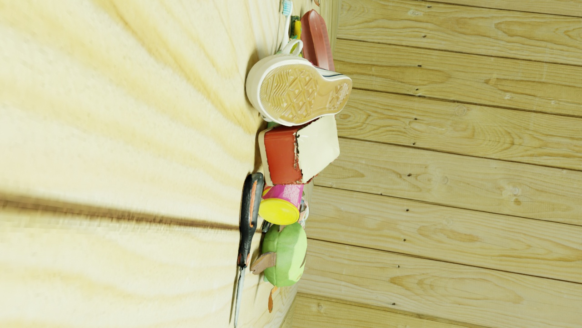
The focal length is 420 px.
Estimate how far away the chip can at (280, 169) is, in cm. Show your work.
Edge pixels: (282, 125), (280, 226)
Real size parallel to the image plane ≈ 18.4 cm
Size in the image = √((282 - 280)² + (226 - 125)²) = 101 px
Distance from the camera = focal length · real size / size in the image = 420 · 18.4 / 101 = 76.5 cm
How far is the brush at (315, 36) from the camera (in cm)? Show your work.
Edge pixels: (312, 9), (323, 68)
Real size parallel to the image plane ≈ 12.8 cm
Size in the image = √((323 - 312)² + (68 - 9)²) = 60 px
Distance from the camera = focal length · real size / size in the image = 420 · 12.8 / 60 = 89.6 cm
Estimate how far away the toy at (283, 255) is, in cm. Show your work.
Edge pixels: (303, 200), (269, 311)
Real size parallel to the image plane ≈ 23.2 cm
Size in the image = √((303 - 269)² + (311 - 200)²) = 116 px
Distance from the camera = focal length · real size / size in the image = 420 · 23.2 / 116 = 84.0 cm
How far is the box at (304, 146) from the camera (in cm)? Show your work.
Edge pixels: (261, 159), (339, 145)
Real size parallel to the image plane ≈ 12.4 cm
Size in the image = √((339 - 261)² + (159 - 145)²) = 79 px
Distance from the camera = focal length · real size / size in the image = 420 · 12.4 / 79 = 65.9 cm
